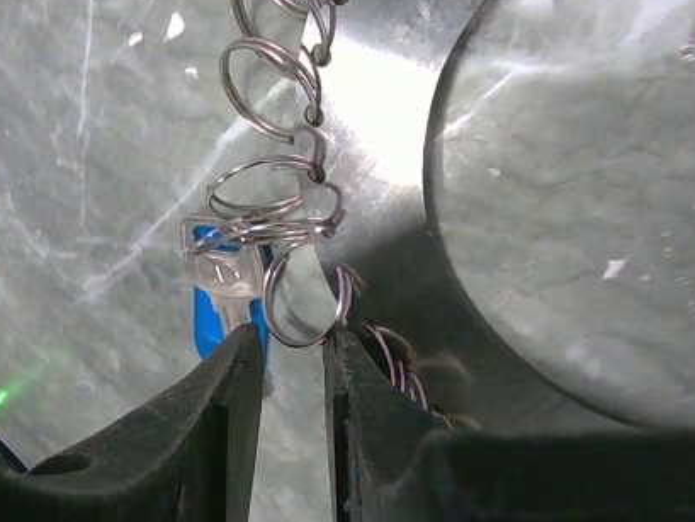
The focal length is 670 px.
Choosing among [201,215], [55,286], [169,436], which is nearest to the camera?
[169,436]

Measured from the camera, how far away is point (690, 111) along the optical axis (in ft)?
0.326

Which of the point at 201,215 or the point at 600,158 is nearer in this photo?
the point at 600,158

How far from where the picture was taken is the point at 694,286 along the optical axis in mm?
109

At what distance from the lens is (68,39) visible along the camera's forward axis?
159 mm

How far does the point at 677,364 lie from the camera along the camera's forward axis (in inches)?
4.54

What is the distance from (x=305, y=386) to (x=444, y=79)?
0.274ft

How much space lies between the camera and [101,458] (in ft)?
0.243

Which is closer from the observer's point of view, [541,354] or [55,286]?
[541,354]

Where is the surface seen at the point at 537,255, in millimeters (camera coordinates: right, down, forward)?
(34, -1, 120)

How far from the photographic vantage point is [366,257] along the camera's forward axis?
0.452 ft

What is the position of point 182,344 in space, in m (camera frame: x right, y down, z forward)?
(-0.046, 0.023, 0.183)

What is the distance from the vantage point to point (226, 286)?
0.531 ft

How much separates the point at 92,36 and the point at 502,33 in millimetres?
98

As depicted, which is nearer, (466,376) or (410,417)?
(410,417)

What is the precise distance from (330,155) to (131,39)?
5.6cm

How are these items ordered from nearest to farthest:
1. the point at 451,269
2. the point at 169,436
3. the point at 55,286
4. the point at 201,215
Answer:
1. the point at 169,436
2. the point at 451,269
3. the point at 201,215
4. the point at 55,286

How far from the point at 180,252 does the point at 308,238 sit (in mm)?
43

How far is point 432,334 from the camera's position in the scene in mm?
137

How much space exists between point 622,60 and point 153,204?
4.44 inches

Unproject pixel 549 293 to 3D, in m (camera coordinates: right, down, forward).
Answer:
(0.036, 0.006, 0.122)

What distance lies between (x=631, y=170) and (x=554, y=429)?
0.173 feet

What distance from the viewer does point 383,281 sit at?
0.138 metres
